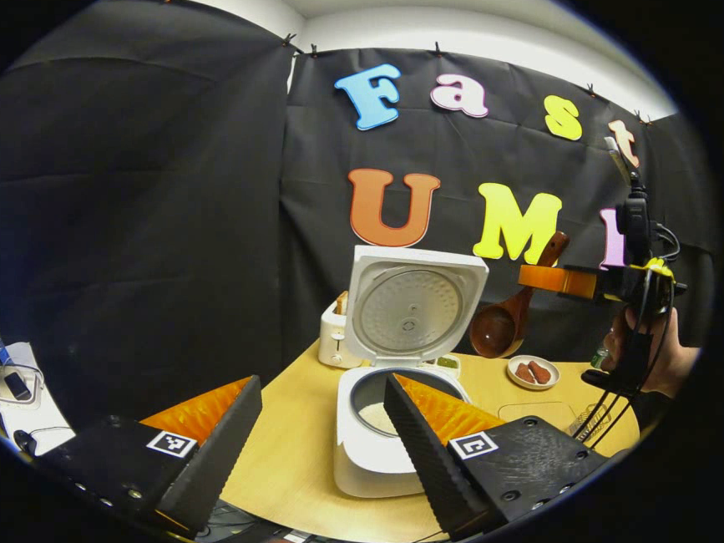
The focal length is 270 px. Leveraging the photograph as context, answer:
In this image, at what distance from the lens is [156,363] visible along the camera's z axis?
578mm

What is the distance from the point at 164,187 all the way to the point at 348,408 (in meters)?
0.73

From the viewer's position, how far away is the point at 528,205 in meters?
0.78

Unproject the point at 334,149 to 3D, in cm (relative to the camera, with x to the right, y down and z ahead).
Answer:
(-9.2, -51.3, 88.7)

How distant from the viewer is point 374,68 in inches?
30.50

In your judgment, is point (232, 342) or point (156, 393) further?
point (232, 342)

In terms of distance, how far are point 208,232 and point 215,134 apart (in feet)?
1.15

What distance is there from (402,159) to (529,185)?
0.48 m

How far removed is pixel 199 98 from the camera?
51.8 cm

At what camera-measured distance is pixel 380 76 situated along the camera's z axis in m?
0.78

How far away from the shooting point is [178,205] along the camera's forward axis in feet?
1.93

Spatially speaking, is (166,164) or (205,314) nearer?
(166,164)

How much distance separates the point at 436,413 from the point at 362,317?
0.34 meters

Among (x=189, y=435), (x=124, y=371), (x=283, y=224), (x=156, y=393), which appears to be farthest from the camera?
(x=283, y=224)

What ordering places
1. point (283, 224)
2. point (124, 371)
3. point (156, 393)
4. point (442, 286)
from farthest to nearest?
point (283, 224)
point (156, 393)
point (124, 371)
point (442, 286)

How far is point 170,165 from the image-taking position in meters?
0.53

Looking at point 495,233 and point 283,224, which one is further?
point 283,224

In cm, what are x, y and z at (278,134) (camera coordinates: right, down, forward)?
(-29.2, -57.0, 81.7)

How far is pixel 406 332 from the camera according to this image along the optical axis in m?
0.46

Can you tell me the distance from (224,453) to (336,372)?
629 millimetres

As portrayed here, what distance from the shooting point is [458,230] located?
86.4 centimetres

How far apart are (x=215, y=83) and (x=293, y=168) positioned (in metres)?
0.47

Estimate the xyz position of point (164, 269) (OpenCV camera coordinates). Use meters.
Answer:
(-0.538, -0.004, 0.587)
